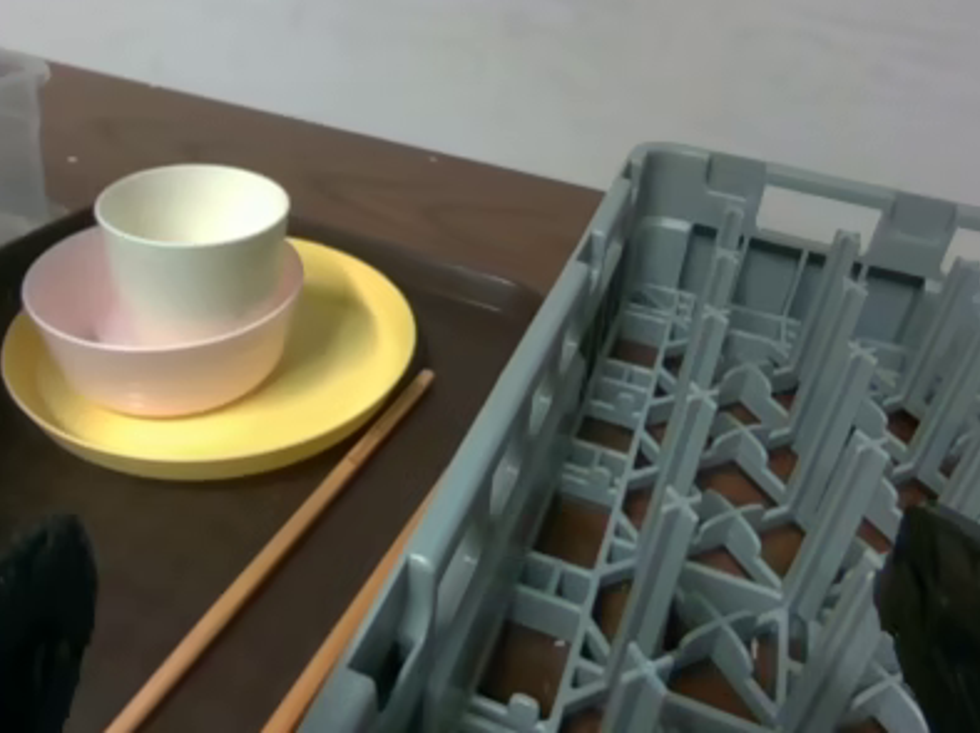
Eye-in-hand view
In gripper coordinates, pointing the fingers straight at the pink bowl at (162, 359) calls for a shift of 12 centimeters to the left and 9 centimeters down.
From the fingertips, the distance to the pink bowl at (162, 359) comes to 26 centimeters.
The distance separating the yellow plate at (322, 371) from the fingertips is 30 centimeters.
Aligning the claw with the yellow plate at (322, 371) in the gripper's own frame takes 7 centimeters to the left and 13 centimeters down.
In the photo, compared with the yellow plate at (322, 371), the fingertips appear lower.
